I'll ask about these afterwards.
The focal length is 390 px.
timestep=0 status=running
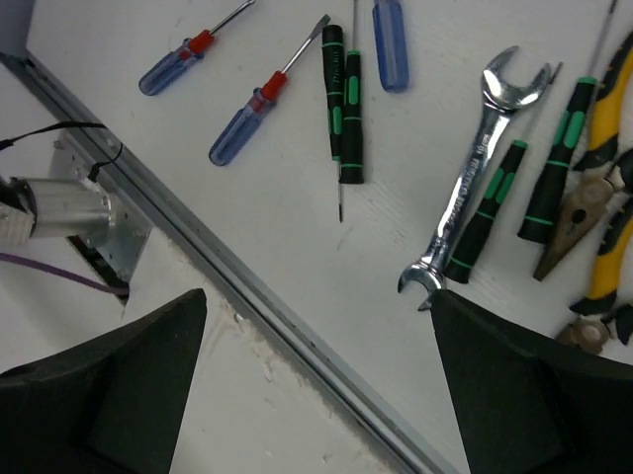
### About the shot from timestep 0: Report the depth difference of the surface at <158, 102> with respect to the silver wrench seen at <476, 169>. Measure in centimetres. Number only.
15

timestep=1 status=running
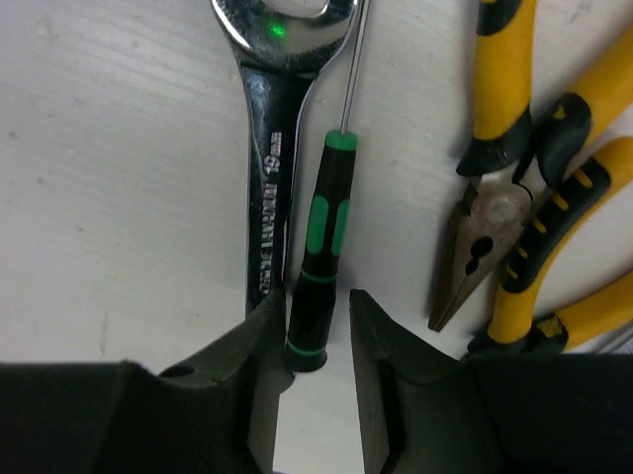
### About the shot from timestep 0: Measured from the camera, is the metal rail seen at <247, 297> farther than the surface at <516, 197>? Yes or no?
Yes

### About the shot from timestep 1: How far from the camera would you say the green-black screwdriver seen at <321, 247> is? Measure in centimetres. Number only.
13

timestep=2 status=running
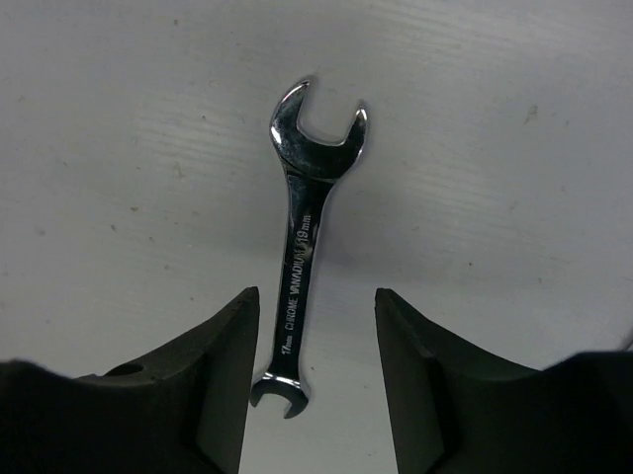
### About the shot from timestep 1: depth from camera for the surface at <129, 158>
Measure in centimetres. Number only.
12

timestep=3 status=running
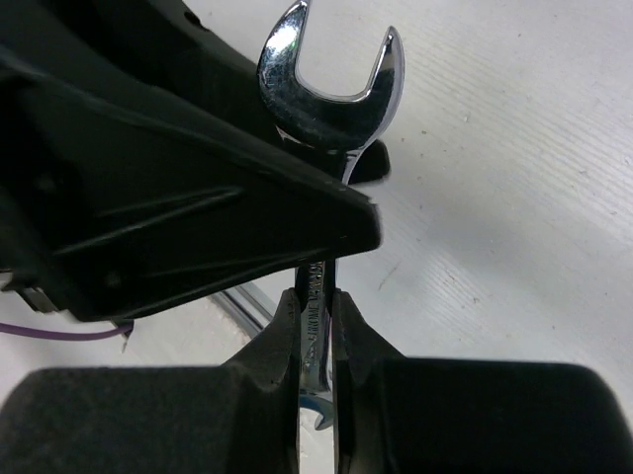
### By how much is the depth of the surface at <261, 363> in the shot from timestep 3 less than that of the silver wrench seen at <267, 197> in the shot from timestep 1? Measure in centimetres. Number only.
5

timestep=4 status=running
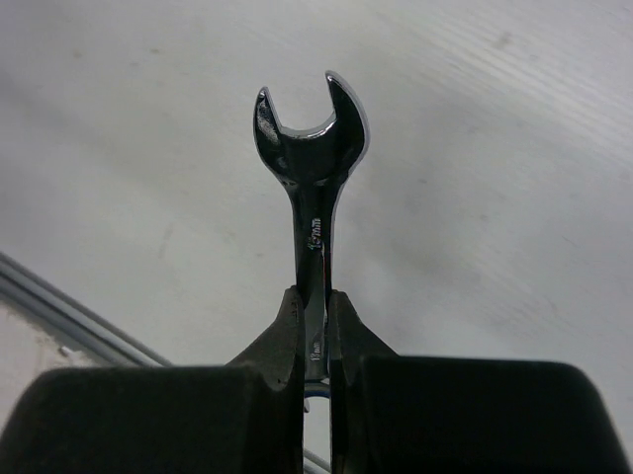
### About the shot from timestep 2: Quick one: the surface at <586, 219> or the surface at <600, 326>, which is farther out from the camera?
surface at <600, 326>

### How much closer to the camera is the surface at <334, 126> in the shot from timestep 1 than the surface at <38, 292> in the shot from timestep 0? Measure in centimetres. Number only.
45

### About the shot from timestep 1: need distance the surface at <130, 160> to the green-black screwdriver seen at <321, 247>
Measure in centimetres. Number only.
7

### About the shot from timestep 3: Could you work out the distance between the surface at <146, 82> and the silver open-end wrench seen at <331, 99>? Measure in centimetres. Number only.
7

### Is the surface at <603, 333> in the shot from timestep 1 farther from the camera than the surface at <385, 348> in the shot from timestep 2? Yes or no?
Yes

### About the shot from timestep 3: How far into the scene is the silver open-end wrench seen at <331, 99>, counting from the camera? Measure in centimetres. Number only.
10

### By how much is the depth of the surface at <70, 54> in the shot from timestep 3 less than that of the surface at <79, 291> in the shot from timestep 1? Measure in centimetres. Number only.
7

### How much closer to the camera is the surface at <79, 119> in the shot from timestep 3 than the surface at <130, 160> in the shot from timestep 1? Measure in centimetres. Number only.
4

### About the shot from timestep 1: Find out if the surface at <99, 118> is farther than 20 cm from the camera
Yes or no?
No

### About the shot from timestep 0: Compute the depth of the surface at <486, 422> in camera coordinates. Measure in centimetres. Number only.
10

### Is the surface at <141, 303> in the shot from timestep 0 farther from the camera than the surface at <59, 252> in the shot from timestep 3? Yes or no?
Yes

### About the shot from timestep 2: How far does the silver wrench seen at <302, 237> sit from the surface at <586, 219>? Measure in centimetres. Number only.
12

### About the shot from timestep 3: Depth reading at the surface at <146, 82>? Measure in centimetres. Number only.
13

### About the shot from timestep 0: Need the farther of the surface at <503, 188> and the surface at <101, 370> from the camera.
surface at <503, 188>

